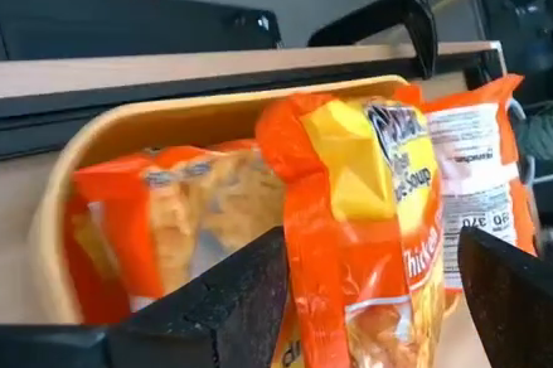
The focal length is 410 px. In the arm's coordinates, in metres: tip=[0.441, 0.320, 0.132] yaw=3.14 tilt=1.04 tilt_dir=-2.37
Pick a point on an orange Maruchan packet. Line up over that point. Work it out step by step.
Orange Maruchan packet: pixel (357, 253)
Where the gripper would land: (372, 242)
Error right in the image ≈ -0.005 m
Error up in the image ≈ -0.004 m
Image right, in the arm's axes = (cos(yaw), sin(yaw)) = (cos(3.14), sin(3.14)) = (-1.000, 0.002)
Image up, in the arm's axes = (-sin(yaw), cos(yaw)) = (-0.002, -1.000)
Move = error right · image right + error up · image up = -0.005 · (-1.000, 0.002) + (-0.004) · (-0.002, -1.000) = (0.005, 0.004) m
Target = tip + move = (0.441, 0.320) + (0.005, 0.004) = (0.446, 0.324) m
Length of the move = √(0.005² + 0.004²) = 0.006 m
Already lined up (within 0.02 m)? 0.006 < 0.02, so yes
